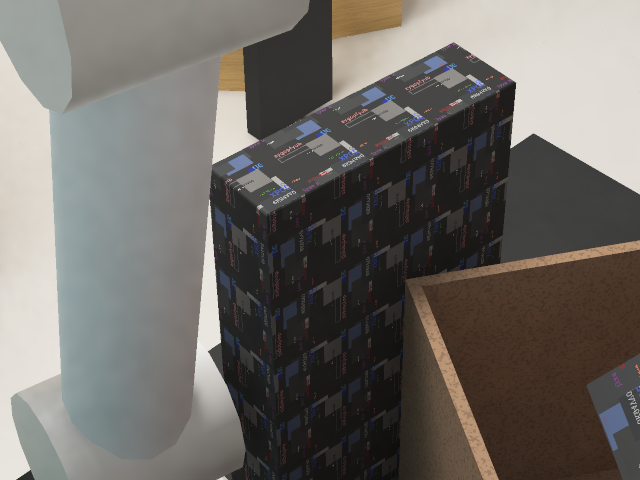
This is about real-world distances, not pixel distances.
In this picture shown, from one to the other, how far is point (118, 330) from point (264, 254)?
4.22 inches

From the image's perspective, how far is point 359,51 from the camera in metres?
2.616

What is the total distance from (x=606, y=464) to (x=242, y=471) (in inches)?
10.40

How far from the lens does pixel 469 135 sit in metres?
0.966

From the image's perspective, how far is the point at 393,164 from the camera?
0.930 m

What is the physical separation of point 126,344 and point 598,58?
1869 mm

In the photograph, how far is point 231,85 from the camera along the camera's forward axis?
2.528m

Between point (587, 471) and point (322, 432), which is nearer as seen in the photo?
point (322, 432)

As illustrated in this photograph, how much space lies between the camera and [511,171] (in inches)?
54.65

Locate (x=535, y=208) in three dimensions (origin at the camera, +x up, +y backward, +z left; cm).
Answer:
(2.7, -135.1, -18.6)

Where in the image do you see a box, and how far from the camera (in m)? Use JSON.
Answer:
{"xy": [350, 257], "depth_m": 0.952}

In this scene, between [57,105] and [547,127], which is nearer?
[57,105]

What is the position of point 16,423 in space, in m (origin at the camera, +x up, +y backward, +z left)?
(-0.118, -1.012, 0.196)

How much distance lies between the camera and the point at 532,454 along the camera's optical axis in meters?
1.100

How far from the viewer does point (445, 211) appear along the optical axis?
3.258 ft

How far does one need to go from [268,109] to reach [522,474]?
1.364 m

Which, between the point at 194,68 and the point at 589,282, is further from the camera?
the point at 589,282

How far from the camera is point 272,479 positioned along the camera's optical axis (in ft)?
3.419
